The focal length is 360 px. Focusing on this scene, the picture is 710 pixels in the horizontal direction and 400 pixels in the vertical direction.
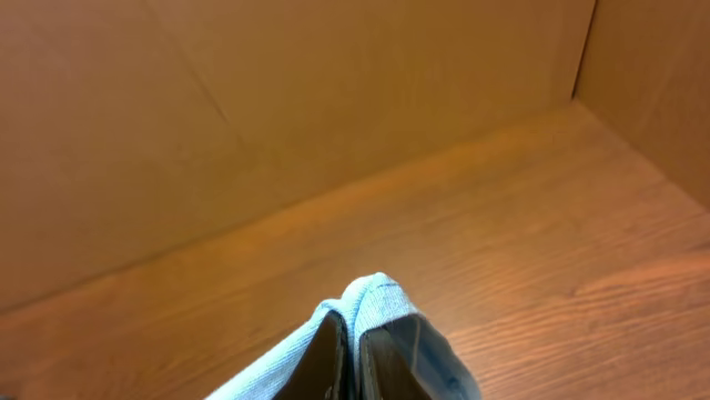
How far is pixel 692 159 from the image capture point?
56.8 cm

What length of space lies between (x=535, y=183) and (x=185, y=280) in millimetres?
731

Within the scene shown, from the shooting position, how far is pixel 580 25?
25.02 inches

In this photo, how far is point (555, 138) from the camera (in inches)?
28.41

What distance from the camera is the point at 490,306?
56.6 cm

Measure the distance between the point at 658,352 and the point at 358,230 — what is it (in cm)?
48.4

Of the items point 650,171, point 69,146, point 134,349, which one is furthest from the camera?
point 134,349

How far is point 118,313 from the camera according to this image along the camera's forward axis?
0.76 metres

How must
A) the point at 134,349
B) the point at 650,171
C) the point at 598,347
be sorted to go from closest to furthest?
1. the point at 598,347
2. the point at 650,171
3. the point at 134,349

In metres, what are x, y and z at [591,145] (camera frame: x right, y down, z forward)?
(0.463, -0.103, 0.688)

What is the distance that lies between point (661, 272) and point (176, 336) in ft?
2.70

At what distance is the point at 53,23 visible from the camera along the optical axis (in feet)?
1.45

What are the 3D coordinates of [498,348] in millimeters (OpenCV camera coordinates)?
(217, 221, 528)

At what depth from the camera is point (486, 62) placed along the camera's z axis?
65.0 cm

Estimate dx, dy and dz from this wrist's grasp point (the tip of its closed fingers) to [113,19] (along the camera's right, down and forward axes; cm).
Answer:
(-30.4, -26.3, 36.0)

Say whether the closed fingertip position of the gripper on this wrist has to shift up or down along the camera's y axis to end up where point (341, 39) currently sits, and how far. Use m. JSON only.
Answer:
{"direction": "up", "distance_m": 0.279}

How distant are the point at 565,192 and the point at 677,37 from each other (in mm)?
272

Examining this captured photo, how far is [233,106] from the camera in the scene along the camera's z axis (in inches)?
23.26

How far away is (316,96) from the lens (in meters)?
0.61

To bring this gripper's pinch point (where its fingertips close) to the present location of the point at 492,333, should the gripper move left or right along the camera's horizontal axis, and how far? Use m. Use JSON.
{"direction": "right", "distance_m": 0.212}

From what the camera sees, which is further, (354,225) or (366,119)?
(354,225)

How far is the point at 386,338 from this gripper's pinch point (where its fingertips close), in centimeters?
2.2

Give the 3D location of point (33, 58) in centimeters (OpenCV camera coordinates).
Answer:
(-41.5, -18.3, 46.6)

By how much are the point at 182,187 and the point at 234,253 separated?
0.18 metres

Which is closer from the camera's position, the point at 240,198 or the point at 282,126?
the point at 282,126

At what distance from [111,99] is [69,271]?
1.596 ft

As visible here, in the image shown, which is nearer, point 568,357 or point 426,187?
point 568,357
